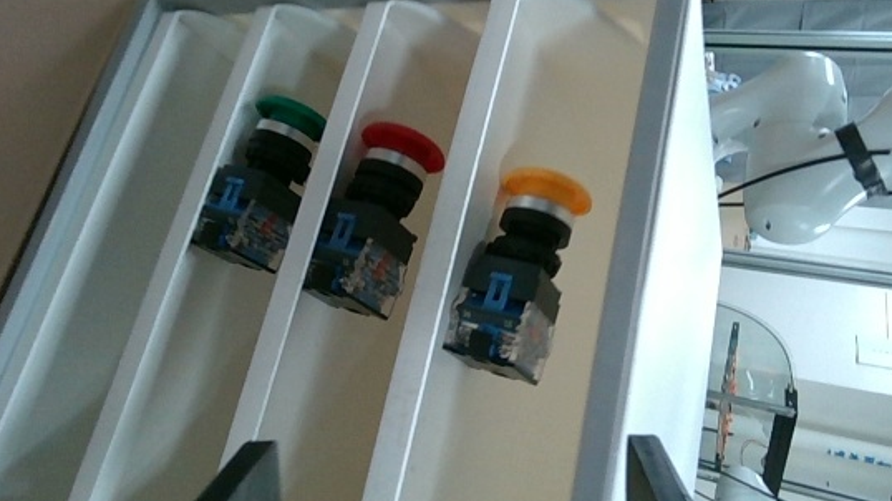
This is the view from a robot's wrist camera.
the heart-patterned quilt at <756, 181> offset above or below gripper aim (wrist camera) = Can't see any heart-patterned quilt
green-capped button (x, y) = <269, 189>
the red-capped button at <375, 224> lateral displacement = Left by 3.7 centimetres
